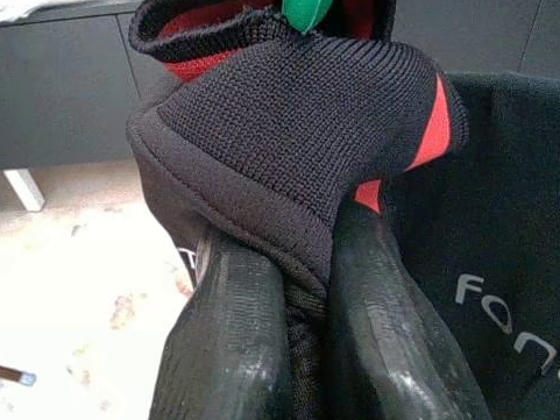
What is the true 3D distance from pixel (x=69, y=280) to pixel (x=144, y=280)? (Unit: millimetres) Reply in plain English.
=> The distance is about 171 millimeters.
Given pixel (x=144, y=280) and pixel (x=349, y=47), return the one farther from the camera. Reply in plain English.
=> I think pixel (x=144, y=280).
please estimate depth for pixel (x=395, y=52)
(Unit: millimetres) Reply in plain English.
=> 80 millimeters, roughly.
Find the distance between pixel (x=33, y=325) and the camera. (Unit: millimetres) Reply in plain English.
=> Its depth is about 945 millimeters.
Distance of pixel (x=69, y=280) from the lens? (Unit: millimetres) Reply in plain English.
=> Approximately 1018 millimeters.
